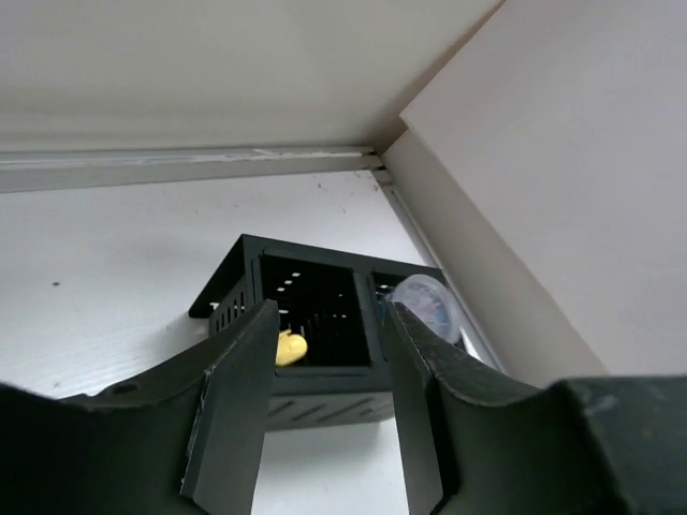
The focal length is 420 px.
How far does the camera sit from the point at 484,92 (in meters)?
0.532

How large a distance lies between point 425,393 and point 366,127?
1.962ft

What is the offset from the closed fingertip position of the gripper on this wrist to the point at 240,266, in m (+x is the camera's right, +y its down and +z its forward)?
(-0.067, -0.014, 0.142)

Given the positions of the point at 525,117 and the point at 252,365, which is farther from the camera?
the point at 525,117

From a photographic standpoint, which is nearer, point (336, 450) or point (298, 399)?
point (298, 399)

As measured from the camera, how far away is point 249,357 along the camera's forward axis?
10.6cm

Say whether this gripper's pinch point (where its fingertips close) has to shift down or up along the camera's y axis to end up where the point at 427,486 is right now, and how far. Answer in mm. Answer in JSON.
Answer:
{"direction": "down", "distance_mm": 24}

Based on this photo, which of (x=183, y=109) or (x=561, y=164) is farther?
(x=561, y=164)

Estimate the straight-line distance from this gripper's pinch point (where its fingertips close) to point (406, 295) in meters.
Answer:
0.178

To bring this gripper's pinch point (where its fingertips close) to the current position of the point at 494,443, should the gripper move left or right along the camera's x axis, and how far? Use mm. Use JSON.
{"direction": "right", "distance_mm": 23}

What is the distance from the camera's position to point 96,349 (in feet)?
1.029

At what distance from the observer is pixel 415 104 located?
59.0cm

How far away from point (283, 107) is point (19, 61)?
0.835 feet

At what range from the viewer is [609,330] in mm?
497

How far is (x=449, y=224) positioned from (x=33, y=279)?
1.643ft

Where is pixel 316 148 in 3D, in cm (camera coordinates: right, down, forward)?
(-4.4, -16.6, 60.4)

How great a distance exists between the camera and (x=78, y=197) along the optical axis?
1.190 ft

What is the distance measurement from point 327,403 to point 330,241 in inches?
10.01

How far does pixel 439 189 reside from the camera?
0.620m

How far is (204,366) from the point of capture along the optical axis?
87 millimetres

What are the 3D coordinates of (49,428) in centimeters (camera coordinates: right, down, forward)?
(-2.9, 1.6, 4.1)

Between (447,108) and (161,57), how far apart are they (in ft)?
1.193

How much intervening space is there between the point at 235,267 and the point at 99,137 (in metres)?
0.229

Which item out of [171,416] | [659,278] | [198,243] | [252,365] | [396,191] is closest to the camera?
[171,416]

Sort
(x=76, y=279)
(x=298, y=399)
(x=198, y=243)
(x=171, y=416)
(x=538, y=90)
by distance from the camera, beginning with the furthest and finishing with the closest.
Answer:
(x=538, y=90), (x=198, y=243), (x=76, y=279), (x=298, y=399), (x=171, y=416)

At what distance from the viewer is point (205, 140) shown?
48.0cm

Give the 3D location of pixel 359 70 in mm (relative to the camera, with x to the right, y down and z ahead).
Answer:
(15, -228, 493)
